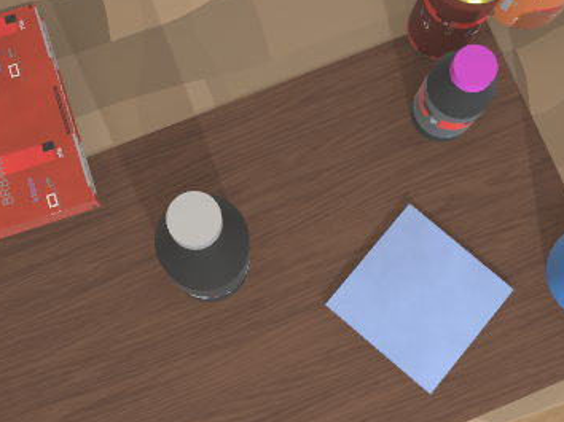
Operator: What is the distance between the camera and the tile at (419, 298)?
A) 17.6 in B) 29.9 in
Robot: B
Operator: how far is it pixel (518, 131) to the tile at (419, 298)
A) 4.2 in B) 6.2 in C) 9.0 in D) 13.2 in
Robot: B
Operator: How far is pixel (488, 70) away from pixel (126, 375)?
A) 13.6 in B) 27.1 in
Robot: A
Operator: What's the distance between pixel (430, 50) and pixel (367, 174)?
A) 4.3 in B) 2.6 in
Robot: A
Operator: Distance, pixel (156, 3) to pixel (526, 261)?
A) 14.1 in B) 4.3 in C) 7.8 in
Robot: A
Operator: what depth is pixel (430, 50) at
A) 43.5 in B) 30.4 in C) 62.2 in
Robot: B
